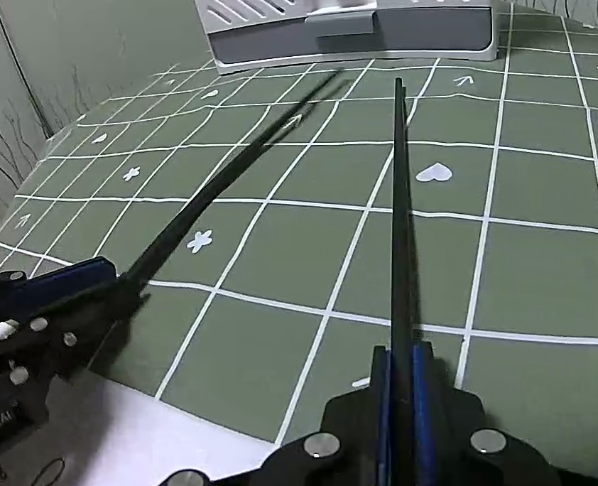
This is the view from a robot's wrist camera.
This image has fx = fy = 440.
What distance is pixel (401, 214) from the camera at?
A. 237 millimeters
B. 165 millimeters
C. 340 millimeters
B
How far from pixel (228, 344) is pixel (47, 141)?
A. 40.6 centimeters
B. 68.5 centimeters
A
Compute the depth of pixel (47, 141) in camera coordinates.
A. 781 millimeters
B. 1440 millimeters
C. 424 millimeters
C
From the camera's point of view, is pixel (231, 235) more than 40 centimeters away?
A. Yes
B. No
B
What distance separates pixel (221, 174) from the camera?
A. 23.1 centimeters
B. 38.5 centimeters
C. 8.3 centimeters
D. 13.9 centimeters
A
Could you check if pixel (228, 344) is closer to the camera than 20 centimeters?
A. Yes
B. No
A
